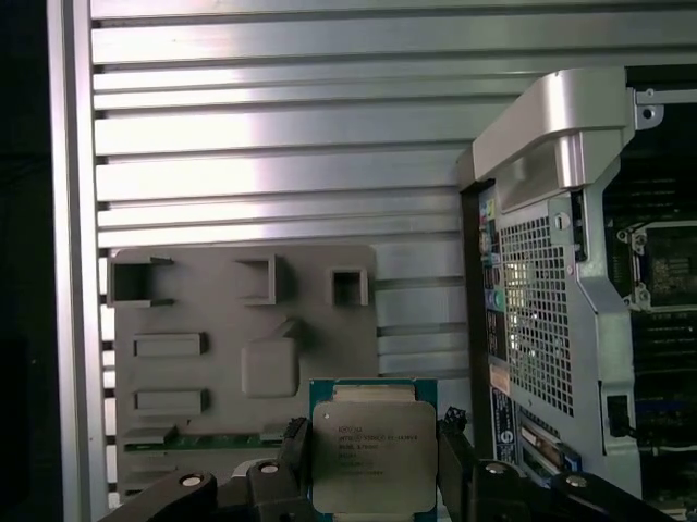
Q1. Give me the depth of pixel x=180, y=38. Report lengths in cm.
A1. ~37.2cm

Q2. What's the camera's distance to pixel x=468, y=214? Report lengths in cm.
A2. ~35.6cm

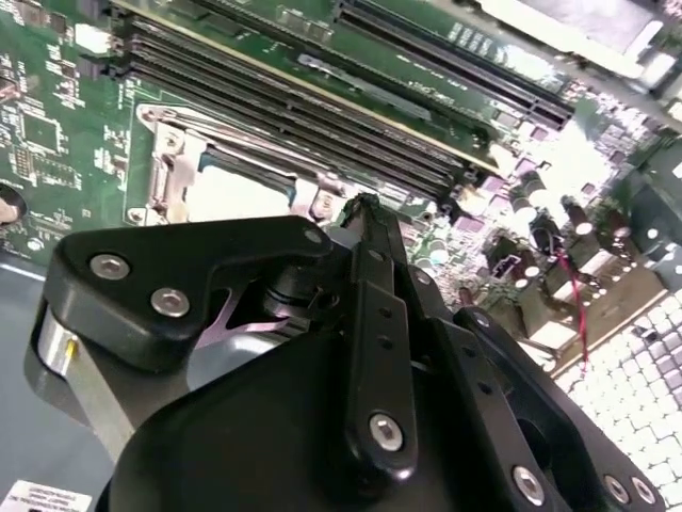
Q3. Give me the depth of pixel x=182, y=249. Report lengths in cm.
A3. ~8.5cm

Q4. What's the camera's distance to pixel x=474, y=115? Report lengths in cm.
A4. ~16.1cm

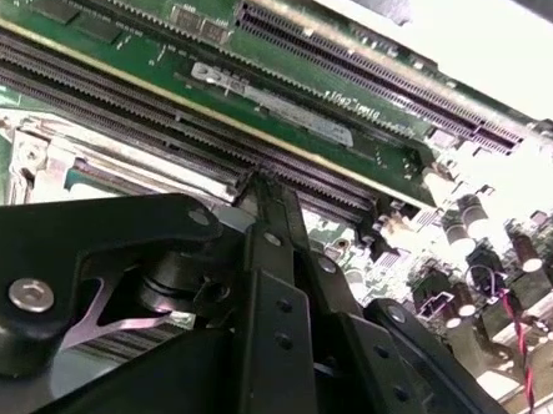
Q5. Give me the depth of pixel x=150, y=134. Report lengths in cm.
A5. ~15.7cm

Q6. What's the camera's distance to pixel x=503, y=155? Report lengths in cm.
A6. ~16.4cm

